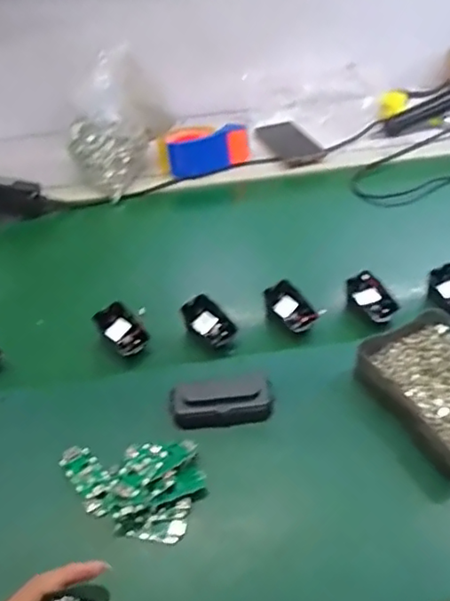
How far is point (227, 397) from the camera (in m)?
0.614
